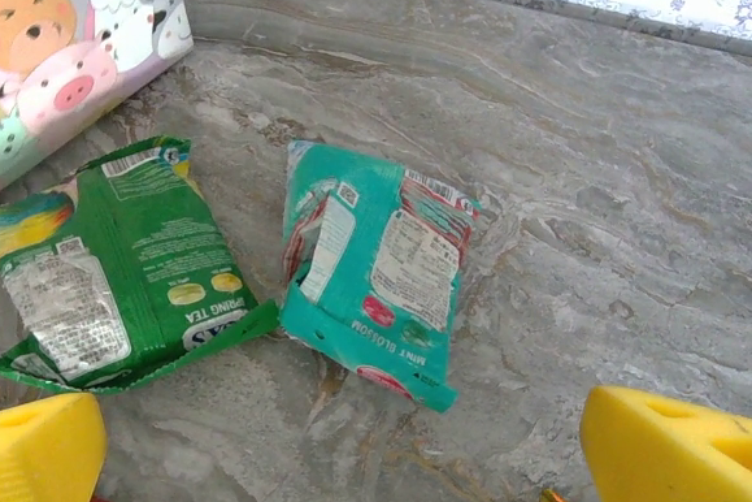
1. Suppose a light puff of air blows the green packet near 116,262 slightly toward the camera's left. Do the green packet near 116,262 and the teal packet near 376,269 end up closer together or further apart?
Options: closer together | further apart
further apart
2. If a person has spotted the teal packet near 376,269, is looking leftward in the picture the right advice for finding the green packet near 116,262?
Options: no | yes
yes
